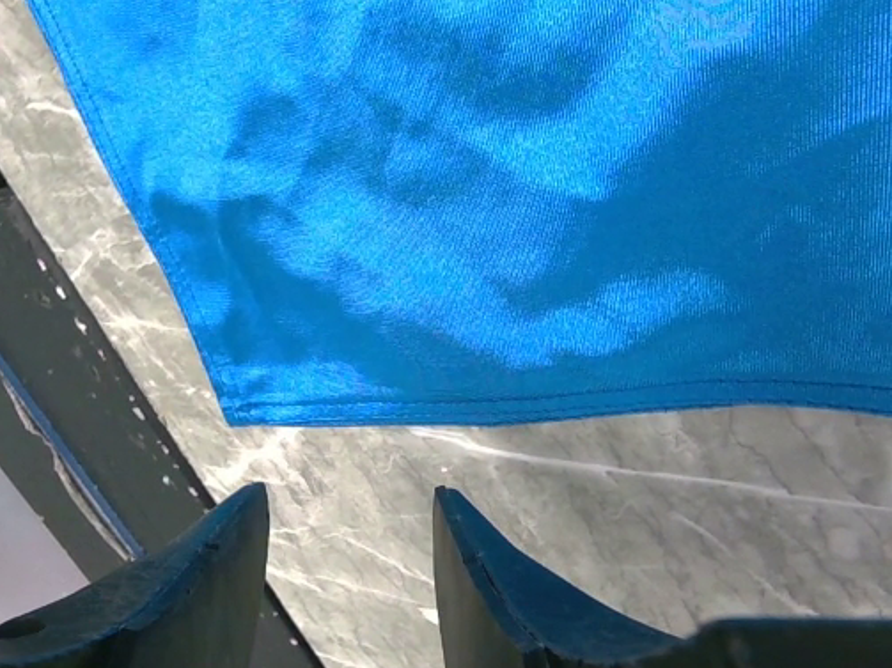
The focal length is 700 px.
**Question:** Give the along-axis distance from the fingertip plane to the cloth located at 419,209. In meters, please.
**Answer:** 0.069 m forward.

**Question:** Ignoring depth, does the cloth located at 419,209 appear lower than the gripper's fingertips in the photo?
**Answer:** No.

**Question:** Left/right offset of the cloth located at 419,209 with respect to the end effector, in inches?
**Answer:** Looks like 0.7 in right.

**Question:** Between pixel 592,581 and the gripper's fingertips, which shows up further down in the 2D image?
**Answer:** In the 2D image, pixel 592,581 appears further down.

